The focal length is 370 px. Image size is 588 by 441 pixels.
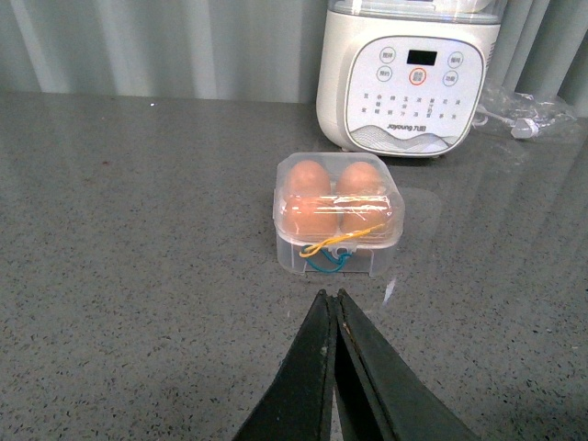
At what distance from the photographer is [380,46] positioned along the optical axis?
1.284 feet

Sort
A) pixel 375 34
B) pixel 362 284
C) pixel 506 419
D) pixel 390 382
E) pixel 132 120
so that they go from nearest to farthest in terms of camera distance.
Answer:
pixel 390 382 < pixel 506 419 < pixel 362 284 < pixel 375 34 < pixel 132 120

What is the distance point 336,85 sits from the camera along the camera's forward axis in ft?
1.44

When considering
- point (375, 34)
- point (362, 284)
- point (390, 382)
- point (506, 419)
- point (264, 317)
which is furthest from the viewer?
point (375, 34)

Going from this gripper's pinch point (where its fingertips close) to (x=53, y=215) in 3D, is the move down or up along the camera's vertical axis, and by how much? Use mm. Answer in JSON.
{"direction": "up", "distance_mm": 32}

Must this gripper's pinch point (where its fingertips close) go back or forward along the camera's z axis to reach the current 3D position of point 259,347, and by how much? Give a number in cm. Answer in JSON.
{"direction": "forward", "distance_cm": 13.5}

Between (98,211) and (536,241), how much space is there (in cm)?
42.8

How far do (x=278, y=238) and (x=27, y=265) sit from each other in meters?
0.20

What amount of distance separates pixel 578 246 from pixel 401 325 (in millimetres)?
224

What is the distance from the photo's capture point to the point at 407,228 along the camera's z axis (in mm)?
360

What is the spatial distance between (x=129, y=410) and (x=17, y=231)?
225 mm

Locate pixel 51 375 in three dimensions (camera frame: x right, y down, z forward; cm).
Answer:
(-14.2, 8.8, 21.4)

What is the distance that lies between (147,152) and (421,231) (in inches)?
13.97

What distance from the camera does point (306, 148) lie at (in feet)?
1.68

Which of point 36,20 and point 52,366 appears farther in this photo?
point 36,20

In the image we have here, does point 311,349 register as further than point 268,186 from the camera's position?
No

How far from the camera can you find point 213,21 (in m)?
0.62

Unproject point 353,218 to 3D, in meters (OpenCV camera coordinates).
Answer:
(0.044, -0.006, 0.273)

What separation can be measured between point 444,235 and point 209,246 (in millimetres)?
221

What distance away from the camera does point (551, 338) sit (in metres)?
0.25

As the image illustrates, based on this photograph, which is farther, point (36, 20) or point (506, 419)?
point (36, 20)

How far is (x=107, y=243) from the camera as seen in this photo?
31.8 cm

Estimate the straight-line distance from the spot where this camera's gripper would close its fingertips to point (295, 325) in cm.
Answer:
15.9

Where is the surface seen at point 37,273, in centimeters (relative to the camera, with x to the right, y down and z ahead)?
(-20.1, 3.7, 28.4)

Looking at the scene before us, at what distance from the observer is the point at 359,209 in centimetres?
27.3

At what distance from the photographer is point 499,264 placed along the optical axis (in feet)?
1.05

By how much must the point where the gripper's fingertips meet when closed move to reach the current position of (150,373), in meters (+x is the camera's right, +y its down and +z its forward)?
(-0.095, 0.067, 0.116)
